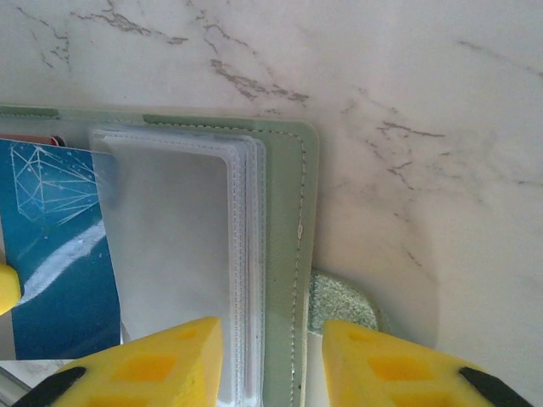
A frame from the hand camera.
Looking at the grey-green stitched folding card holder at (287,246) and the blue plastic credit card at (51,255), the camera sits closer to the grey-green stitched folding card holder.
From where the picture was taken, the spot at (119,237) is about 112 mm away.
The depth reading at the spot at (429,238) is 80 mm.
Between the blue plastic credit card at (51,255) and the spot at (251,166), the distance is 80 mm.
